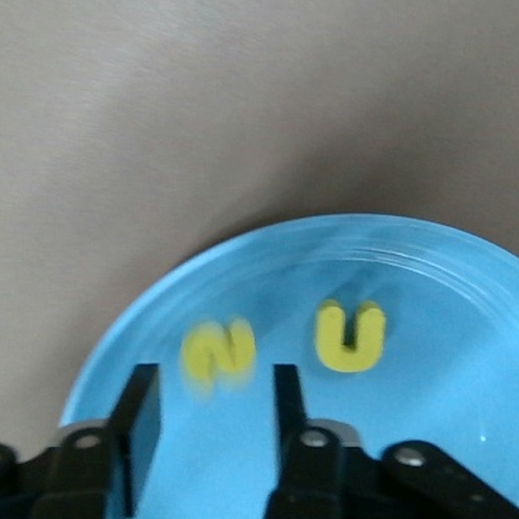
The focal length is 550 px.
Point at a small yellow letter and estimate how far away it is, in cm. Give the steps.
Position in the image: (359, 357)
Edge pixels: (315, 335), (383, 338)
Apparent size = sqrt((383 - 315)**2 + (338 - 335)**2) = 68 px
Actual size ~ 2.4 cm
Depth = focal length * actual size / apparent size = 550 * 2.4 / 68 = 19.4 cm
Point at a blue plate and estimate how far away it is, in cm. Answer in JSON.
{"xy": [494, 372], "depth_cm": 19.7}
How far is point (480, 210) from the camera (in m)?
0.195
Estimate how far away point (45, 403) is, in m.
0.202
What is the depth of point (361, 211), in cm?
19.3
